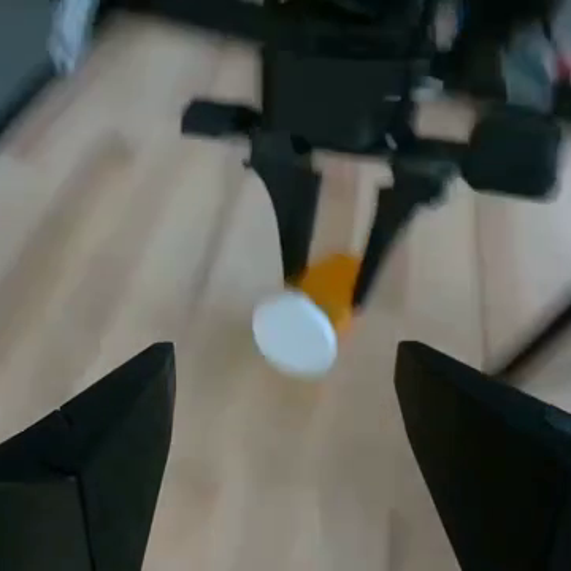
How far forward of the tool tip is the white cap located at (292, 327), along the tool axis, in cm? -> Close to 14.4 centimetres.
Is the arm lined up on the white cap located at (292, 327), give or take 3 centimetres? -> no
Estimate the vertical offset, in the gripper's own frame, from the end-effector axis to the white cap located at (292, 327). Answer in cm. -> The gripper should go 5.9 centimetres down.
